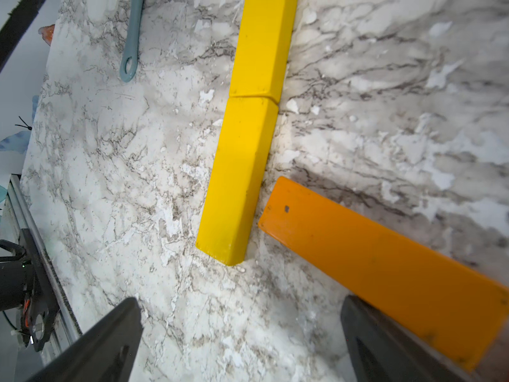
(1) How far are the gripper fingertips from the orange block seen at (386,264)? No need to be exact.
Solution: roughly 0.06 m
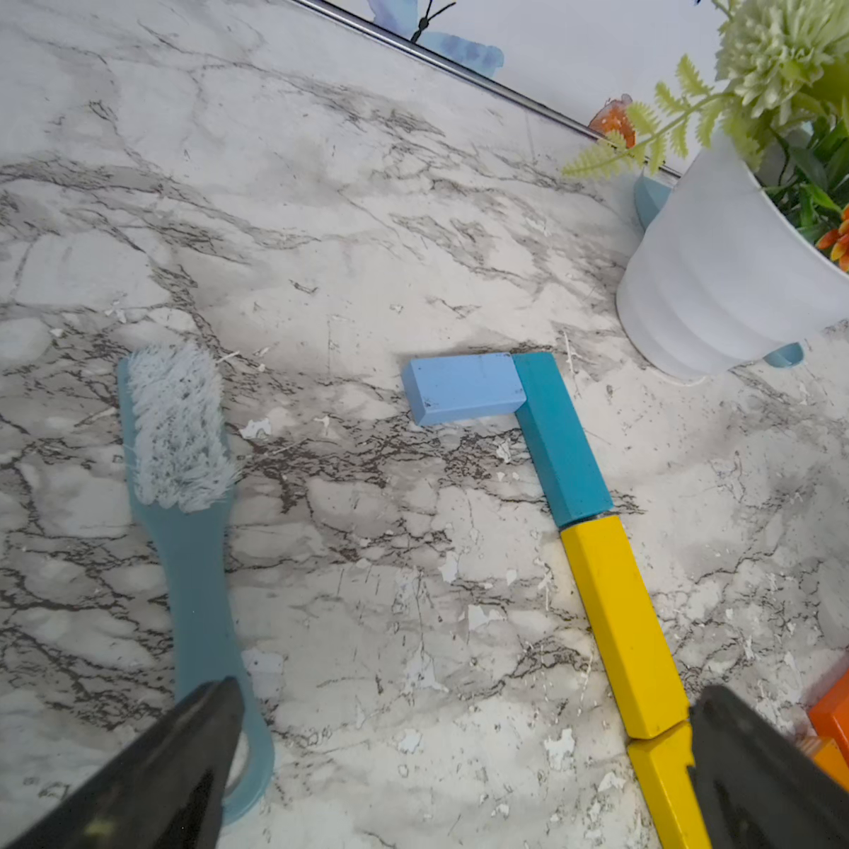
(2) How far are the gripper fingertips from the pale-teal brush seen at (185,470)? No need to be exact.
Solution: roughly 0.14 m
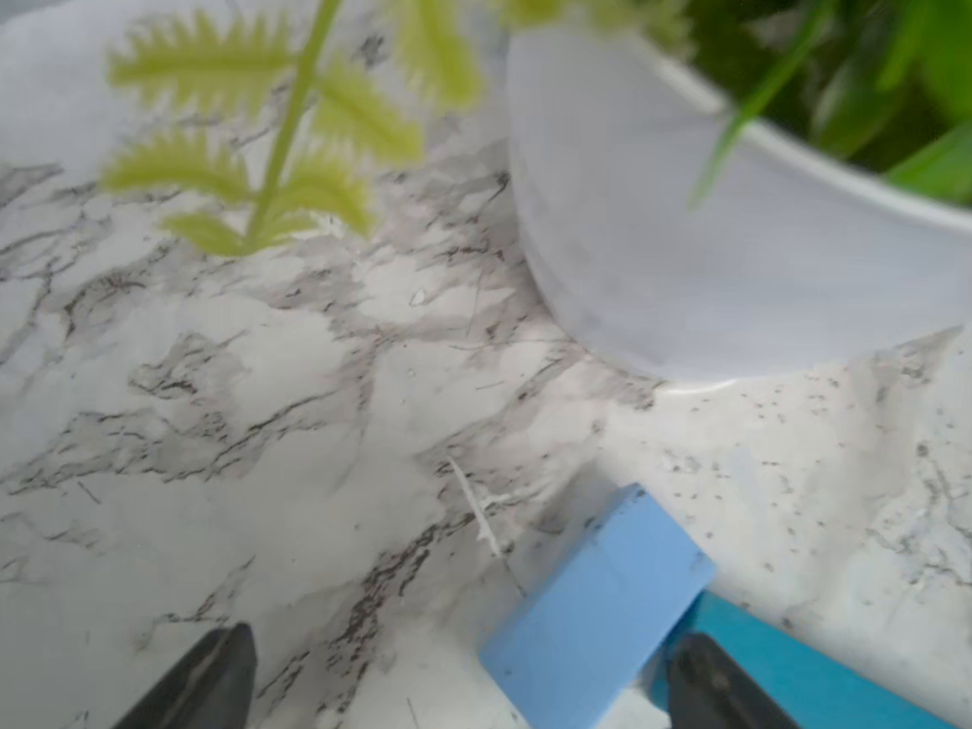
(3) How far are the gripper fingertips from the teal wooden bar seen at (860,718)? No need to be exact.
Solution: roughly 0.12 m
